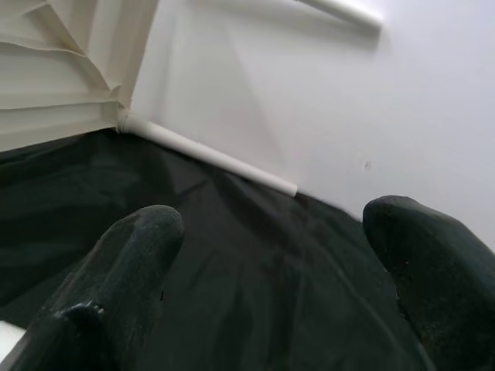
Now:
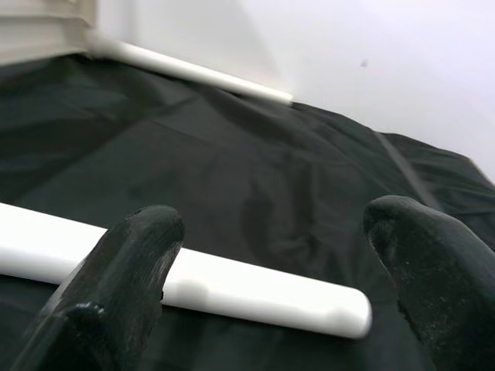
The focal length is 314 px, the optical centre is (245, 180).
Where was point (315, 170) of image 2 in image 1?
[302, 281]
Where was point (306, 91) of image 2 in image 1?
[312, 184]
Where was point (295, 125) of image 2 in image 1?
[293, 224]
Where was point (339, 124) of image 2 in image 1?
[339, 223]
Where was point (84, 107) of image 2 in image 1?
[99, 193]
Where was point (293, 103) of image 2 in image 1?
[298, 194]
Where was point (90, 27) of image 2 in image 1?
[123, 107]
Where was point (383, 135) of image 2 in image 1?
hidden
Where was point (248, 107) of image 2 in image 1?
[252, 199]
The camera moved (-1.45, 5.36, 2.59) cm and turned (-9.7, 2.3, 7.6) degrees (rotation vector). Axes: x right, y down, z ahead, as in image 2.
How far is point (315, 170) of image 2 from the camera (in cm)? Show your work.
In image 1: (302, 281)
Lens distortion: small
Without the rotation = (302, 281) rotated by (9.7, -2.3, -7.6) degrees = (296, 217)
Shift in y = 217 - 170 = 47 px
Pixels from centre = 217 - 180 = 37 px
Depth = (focal length × move down - pixels from centre × move ahead) / shift = (314 × 5.36 - 37 × 2.59) / 47 = (1683.04 - 95.83) / 47 = 1587.21 / 47 = 33.8 cm
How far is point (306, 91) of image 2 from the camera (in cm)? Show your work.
In image 1: (312, 184)
Lens distortion: small
Without the rotation = (312, 184) rotated by (9.7, -2.3, -7.6) degrees = (296, 123)
Shift in y = 123 - 91 = 32 px
Pixels from centre = 123 - 180 = -57 px
Depth = (focal length × move down - pixels from centre × move ahead) / shift = (314 × 5.36 - (-57) × 2.59) / 32 = (1683.04 - (-147.63)) / 32 = 1830.67 / 32 = 57.2 cm
